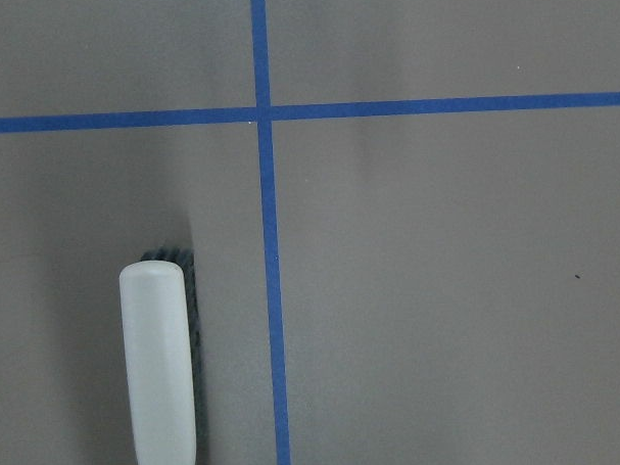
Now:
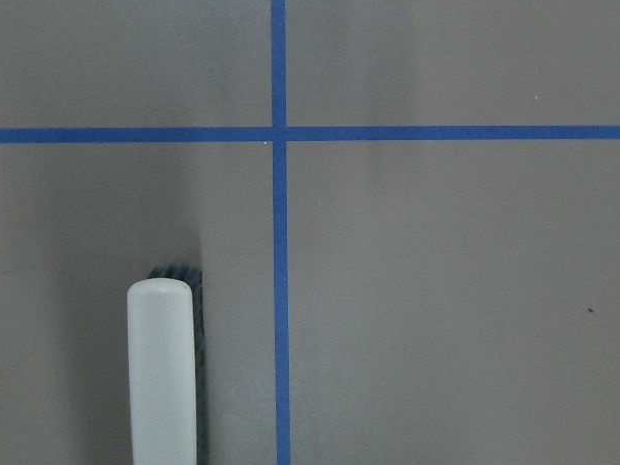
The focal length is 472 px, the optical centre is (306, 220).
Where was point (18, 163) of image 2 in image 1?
[3, 152]
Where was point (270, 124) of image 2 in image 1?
[254, 104]
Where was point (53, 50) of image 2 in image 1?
[32, 37]
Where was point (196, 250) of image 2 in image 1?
[186, 233]
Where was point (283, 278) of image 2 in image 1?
[274, 257]
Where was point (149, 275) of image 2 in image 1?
[140, 258]
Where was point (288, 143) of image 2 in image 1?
[273, 122]
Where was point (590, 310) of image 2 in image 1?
[577, 276]
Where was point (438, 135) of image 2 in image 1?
[423, 109]
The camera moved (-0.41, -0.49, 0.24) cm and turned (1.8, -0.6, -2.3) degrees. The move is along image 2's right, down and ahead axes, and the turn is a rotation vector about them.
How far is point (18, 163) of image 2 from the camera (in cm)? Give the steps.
Match in image 1: (3, 152)
Lens distortion: small
Without the rotation = (3, 152) rotated by (-1.8, 0.6, 2.3) degrees = (14, 156)
Disparity in y = 156 - 163 = -7 px, too small to triangulate
Estimated depth ≈ 31.9 cm
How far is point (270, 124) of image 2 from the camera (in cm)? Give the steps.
Match in image 1: (254, 104)
Lens distortion: small
Without the rotation = (254, 104) rotated by (-1.8, 0.6, 2.3) degrees = (264, 118)
Disparity in x = 264 - 270 = -6 px, too small to triangulate
Estimated depth ≈ 32.9 cm
